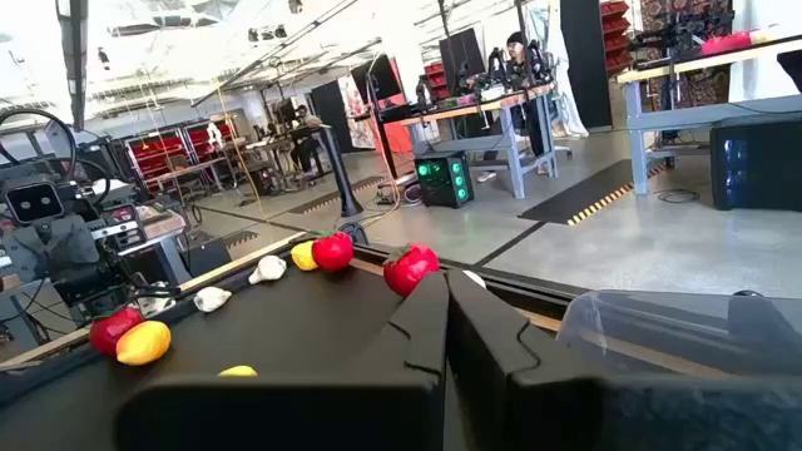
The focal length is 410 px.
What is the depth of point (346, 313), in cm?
52.7
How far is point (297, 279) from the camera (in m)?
0.686
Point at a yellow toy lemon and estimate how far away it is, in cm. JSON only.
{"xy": [143, 343], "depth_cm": 52.8}
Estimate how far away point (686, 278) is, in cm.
181.5
